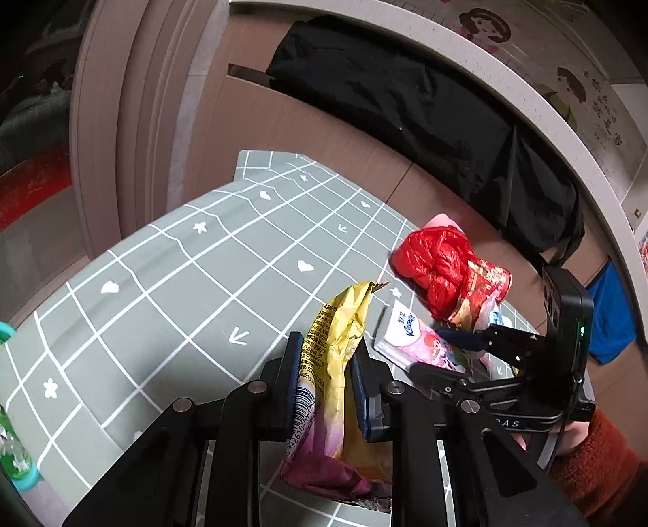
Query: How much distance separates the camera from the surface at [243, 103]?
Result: 41.1 centimeters.
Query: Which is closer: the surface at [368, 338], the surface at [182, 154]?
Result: The surface at [368, 338].
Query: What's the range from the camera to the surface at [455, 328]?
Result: 23.6 centimeters.
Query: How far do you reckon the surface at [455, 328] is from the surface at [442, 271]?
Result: 6.4 centimeters.
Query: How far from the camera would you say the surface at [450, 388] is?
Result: 15.9 centimeters.
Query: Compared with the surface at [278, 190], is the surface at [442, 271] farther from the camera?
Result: No.
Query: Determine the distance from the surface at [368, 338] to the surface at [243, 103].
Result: 50.0 centimeters.
